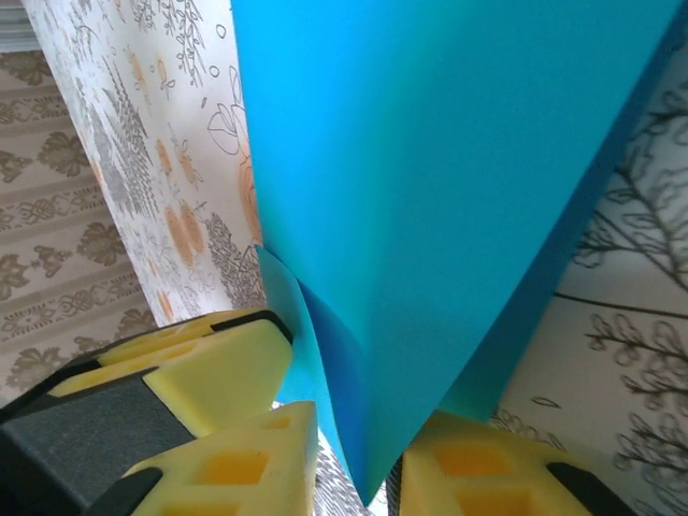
**Along the camera's optical axis, how much farther is the surface at (185,266) than the surface at (383,185)?
A: 79.4 cm
B: 39.7 cm
C: 19.9 cm
D: 9.9 cm**
C

